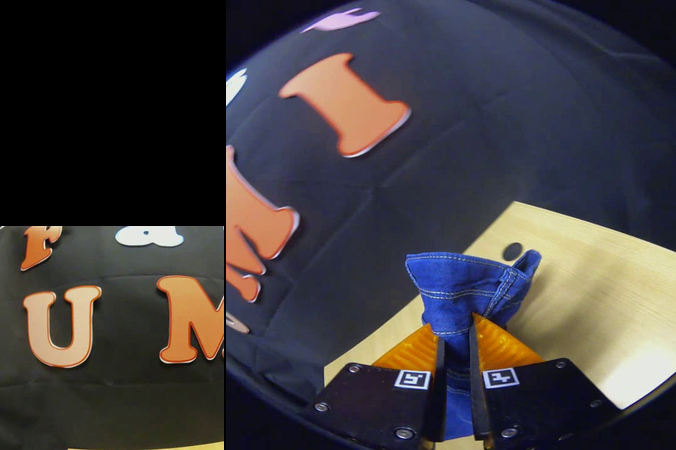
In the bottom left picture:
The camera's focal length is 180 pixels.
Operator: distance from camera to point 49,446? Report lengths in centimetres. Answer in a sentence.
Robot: The depth of point 49,446 is 61 centimetres.
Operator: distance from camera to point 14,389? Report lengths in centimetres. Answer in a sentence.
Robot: The depth of point 14,389 is 60 centimetres.
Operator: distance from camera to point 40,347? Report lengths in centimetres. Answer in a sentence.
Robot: The depth of point 40,347 is 61 centimetres.
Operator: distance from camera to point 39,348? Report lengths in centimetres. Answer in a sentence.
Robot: The depth of point 39,348 is 61 centimetres.
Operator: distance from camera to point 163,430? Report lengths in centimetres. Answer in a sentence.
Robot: The depth of point 163,430 is 57 centimetres.
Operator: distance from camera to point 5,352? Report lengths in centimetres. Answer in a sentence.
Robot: The depth of point 5,352 is 61 centimetres.
